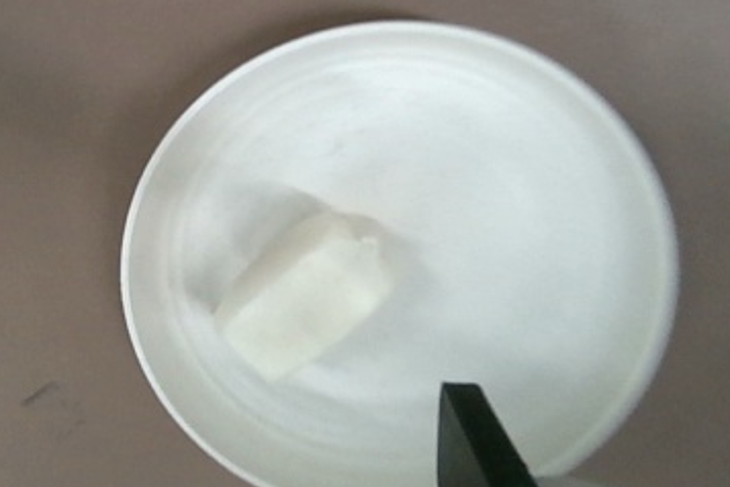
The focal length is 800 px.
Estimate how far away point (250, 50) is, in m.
0.290
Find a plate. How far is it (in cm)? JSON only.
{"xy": [516, 197], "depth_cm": 28.9}
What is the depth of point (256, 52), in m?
0.290
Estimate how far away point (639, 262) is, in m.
0.281
